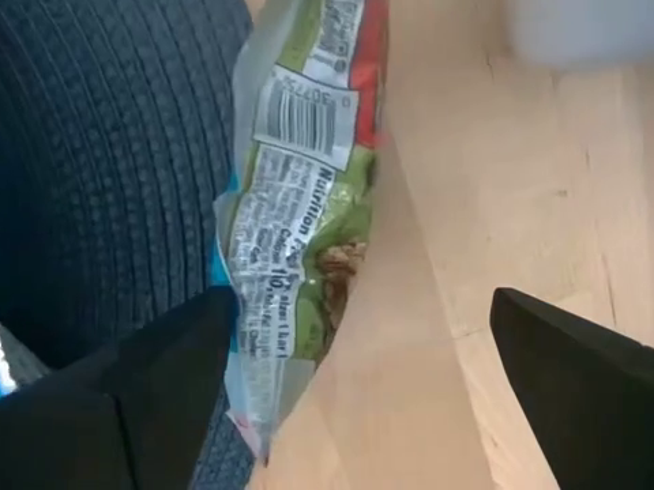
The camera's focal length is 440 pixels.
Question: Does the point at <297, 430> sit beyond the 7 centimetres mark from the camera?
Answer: Yes

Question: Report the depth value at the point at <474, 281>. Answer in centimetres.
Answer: That's 14.4 centimetres.

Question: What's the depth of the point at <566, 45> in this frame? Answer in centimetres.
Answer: Looks like 13.2 centimetres.

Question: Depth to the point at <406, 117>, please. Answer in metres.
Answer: Roughly 0.131 metres from the viewpoint.

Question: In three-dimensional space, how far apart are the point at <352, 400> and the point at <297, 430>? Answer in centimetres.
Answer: It's about 2.1 centimetres.

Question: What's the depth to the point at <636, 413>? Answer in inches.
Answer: The point at <636, 413> sits about 2.6 inches away.

